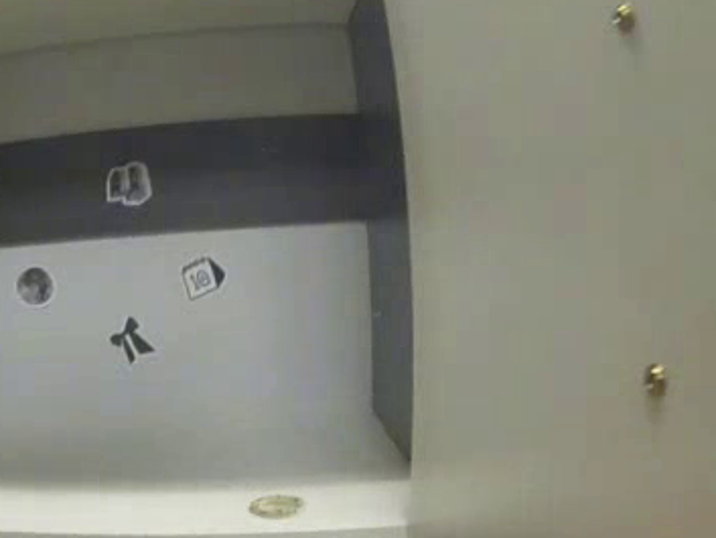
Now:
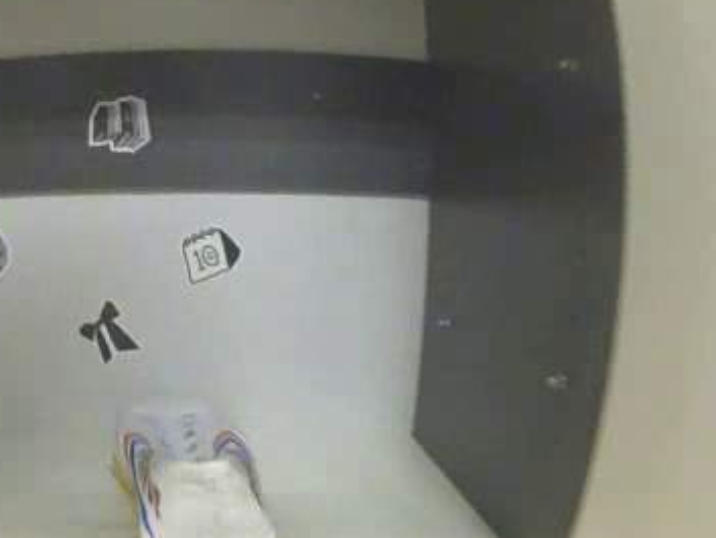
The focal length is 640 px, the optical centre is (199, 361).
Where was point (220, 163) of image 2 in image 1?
[205, 208]
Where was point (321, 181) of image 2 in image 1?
[281, 217]
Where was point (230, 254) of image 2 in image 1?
[217, 277]
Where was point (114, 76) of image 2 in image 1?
[121, 146]
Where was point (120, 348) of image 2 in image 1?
[141, 351]
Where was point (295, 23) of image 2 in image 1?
[252, 96]
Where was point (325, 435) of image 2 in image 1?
[302, 410]
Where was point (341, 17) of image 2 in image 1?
[287, 87]
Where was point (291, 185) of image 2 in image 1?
[258, 222]
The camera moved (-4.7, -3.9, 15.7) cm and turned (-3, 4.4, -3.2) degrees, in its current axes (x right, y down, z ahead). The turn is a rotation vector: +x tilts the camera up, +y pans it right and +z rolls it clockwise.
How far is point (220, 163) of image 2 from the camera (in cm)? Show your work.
Match in image 1: (205, 208)
Lens distortion: too large to triangulate
Estimated depth: about 45.0 cm
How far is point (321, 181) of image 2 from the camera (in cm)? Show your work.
Match in image 1: (281, 217)
Lens distortion: too large to triangulate
Estimated depth: about 45.2 cm
